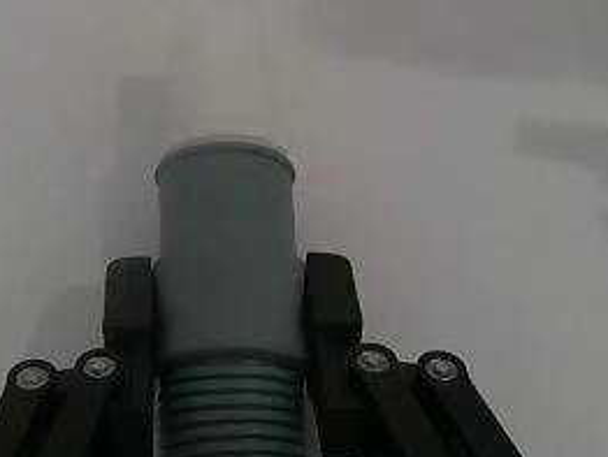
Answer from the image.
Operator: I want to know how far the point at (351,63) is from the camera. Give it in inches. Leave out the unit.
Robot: 7.3
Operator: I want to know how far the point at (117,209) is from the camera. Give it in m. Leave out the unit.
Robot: 0.164
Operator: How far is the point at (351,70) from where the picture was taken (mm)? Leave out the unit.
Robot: 185
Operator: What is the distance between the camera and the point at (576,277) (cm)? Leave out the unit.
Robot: 17.5
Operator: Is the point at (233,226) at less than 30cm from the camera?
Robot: yes
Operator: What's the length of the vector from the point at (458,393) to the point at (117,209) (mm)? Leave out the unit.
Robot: 67
